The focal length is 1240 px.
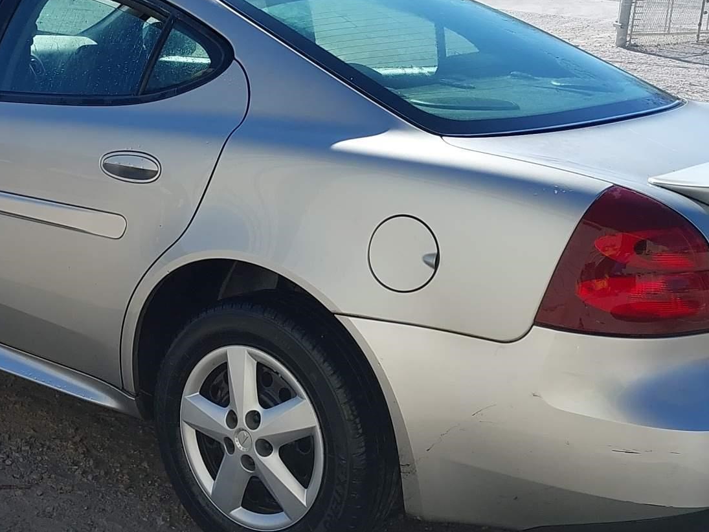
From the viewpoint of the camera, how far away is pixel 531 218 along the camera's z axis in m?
2.74

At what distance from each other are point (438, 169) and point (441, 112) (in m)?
0.33

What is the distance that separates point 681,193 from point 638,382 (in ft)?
1.40

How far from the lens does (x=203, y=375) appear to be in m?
3.21

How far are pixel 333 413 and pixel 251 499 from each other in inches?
17.9

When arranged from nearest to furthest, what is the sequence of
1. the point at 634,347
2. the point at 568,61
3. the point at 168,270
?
1. the point at 634,347
2. the point at 168,270
3. the point at 568,61

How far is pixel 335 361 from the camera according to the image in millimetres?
2958

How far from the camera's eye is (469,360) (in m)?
2.81

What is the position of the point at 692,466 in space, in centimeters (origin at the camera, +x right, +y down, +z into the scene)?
(71, 42, 274)

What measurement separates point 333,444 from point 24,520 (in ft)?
3.34

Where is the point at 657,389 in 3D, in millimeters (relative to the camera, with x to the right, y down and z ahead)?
(639, 258, 2733)

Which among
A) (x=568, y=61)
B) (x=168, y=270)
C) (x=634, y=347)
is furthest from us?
(x=568, y=61)

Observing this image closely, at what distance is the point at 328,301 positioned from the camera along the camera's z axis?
9.66 feet

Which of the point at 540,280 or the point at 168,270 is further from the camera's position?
the point at 168,270

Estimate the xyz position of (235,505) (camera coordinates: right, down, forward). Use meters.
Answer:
(-0.31, 0.61, 3.22)

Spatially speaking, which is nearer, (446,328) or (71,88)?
(446,328)

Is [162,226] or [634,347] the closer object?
[634,347]

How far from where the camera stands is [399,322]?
113 inches

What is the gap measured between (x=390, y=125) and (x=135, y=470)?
57.0 inches

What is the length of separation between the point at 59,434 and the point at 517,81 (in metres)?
1.84

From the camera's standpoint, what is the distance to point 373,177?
2.91 m

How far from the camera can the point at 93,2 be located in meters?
3.66

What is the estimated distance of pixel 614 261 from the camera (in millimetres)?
2710
